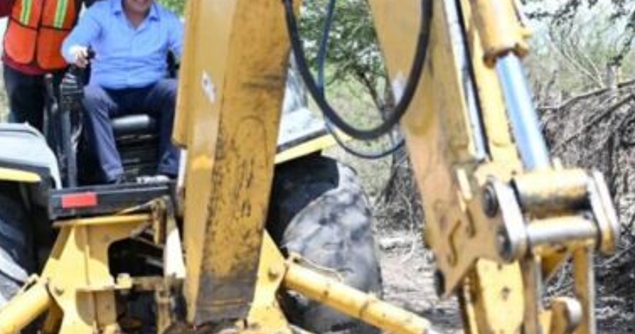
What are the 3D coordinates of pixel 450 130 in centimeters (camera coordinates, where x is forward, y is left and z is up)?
(326, -30, 8)

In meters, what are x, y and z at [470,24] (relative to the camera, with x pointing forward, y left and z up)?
(3.21, -0.35, 0.32)

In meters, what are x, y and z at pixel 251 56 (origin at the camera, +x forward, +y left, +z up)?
(4.77, 0.22, 0.37)

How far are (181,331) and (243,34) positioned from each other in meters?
2.04

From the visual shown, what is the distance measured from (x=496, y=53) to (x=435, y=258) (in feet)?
1.90

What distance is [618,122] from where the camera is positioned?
33.2ft

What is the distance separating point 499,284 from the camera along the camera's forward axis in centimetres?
324

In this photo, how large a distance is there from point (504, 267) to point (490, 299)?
8 cm

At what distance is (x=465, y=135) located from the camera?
10.5 ft

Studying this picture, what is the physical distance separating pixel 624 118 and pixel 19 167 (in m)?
4.91

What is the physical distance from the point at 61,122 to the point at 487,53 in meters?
4.16

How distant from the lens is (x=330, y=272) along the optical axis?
675 cm

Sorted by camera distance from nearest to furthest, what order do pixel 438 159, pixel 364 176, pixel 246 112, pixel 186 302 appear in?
pixel 438 159 → pixel 246 112 → pixel 186 302 → pixel 364 176

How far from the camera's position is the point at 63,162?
22.8 ft

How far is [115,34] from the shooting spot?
688cm

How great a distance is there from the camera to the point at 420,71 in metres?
3.33

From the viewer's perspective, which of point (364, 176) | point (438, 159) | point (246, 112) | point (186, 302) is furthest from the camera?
point (364, 176)

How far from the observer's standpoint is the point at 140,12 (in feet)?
22.8

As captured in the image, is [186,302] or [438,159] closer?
[438,159]

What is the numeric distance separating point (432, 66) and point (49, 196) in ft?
11.0

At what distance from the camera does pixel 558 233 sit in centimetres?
288

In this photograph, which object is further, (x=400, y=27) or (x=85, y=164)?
(x=85, y=164)

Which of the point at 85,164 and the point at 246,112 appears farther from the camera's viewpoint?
the point at 85,164
